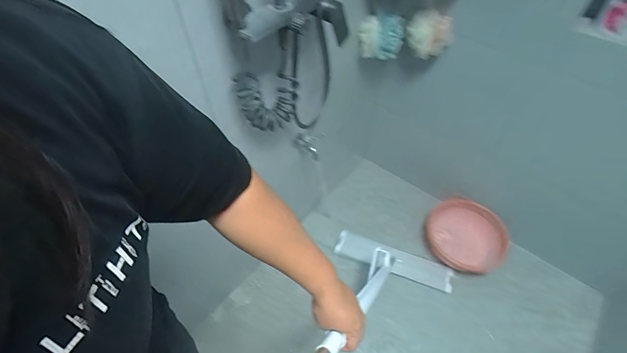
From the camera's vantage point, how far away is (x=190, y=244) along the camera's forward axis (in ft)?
4.467

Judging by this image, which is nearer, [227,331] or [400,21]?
[400,21]

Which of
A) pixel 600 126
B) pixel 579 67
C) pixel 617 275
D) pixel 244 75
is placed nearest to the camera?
pixel 244 75

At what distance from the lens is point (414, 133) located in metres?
1.437

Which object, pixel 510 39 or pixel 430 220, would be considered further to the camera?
pixel 430 220

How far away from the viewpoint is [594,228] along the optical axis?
1408 millimetres

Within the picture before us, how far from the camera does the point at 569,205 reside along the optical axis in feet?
4.624

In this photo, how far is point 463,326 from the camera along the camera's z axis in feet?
3.978

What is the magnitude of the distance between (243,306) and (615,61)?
1465 millimetres

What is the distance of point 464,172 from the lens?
1.511 meters

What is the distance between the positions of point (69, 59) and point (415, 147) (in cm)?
146.1

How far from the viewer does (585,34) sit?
0.909m

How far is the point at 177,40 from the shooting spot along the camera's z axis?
0.613 meters

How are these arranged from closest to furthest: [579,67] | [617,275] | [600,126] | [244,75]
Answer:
1. [244,75]
2. [579,67]
3. [600,126]
4. [617,275]

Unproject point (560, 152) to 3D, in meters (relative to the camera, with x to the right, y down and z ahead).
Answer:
(0.978, -0.093, 1.279)

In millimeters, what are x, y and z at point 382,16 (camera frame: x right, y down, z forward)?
(223, -516, 1053)

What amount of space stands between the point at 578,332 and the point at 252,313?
1.278 metres

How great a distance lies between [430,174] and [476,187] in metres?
0.215

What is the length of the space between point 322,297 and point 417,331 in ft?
3.013

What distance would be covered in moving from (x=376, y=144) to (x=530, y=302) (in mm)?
928

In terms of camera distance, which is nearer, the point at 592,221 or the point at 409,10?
the point at 409,10

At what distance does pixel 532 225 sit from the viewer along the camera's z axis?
153.2 cm

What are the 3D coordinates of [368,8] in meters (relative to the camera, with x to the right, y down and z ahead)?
(0.183, -0.558, 1.086)
